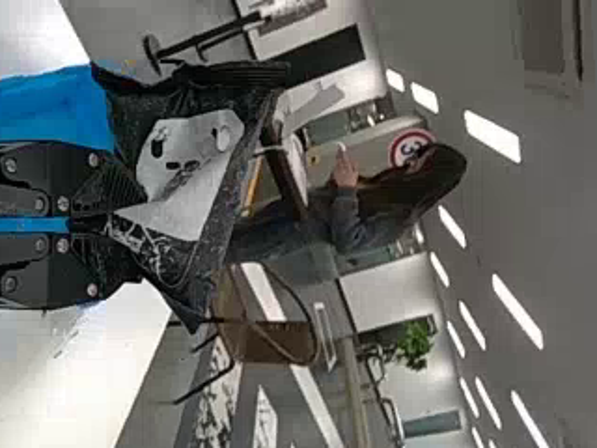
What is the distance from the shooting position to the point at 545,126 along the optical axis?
130.43 inches

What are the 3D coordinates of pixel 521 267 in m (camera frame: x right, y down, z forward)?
(2.377, 0.471, 4.517)

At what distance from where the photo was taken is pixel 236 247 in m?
1.605

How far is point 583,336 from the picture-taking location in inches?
147.53

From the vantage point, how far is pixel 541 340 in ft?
14.965

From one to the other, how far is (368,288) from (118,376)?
25.857ft

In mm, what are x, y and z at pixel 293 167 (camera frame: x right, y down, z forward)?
(-21, -199, 1417)

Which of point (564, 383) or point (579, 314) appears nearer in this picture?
point (579, 314)

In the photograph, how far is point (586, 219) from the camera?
3.180 m

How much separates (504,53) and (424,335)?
581.0 cm

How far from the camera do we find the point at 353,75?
7267 mm

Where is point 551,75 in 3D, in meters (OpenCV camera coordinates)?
(1.794, -1.062, 3.008)

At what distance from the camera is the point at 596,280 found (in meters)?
3.305

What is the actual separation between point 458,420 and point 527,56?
242.05 inches

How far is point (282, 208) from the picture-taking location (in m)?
1.530

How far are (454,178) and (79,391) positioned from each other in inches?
61.10

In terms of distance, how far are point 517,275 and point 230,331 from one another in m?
4.000

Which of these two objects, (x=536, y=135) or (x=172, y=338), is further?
(x=536, y=135)

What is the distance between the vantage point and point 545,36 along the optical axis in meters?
2.942

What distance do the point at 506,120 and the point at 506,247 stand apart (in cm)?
155.9

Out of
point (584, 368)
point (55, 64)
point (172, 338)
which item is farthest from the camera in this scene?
point (584, 368)

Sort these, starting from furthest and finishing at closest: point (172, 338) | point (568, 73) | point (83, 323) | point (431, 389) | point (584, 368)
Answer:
point (431, 389) > point (584, 368) > point (568, 73) > point (172, 338) > point (83, 323)

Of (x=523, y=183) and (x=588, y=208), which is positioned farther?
(x=523, y=183)
